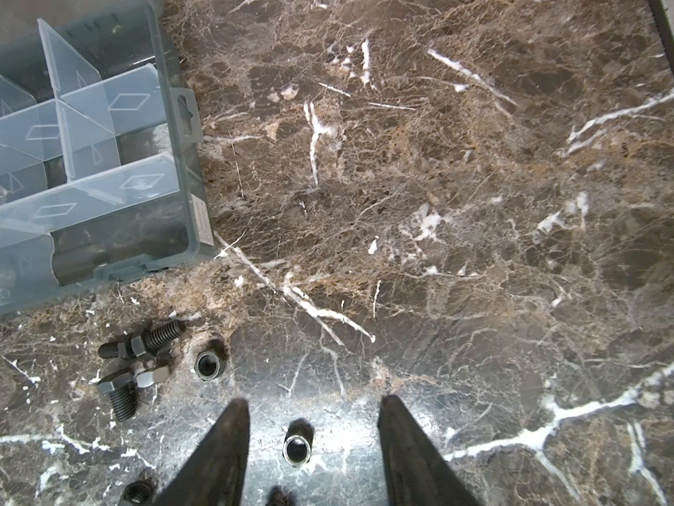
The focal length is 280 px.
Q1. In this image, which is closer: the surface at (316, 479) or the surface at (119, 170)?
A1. the surface at (119, 170)

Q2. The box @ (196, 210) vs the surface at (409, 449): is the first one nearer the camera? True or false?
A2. false

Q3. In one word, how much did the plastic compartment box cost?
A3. Unknown

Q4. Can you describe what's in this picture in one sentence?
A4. A dark two-fingered gripper hovers over a brown marble-patterned surface with white veins, where some bolts, nuts and small metal parts lie near a translucent compartment box.

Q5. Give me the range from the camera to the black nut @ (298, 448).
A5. about 20.9 centimetres

